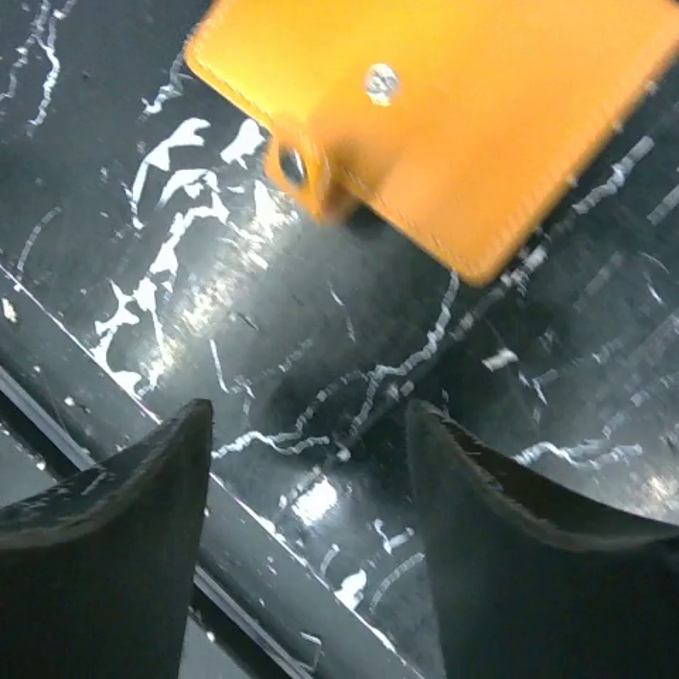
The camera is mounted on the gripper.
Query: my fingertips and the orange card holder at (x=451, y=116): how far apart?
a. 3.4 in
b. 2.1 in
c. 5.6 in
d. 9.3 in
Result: a. 3.4 in
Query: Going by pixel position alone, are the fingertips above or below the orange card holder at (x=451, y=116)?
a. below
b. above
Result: a. below
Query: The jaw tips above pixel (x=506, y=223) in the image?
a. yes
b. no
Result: b. no
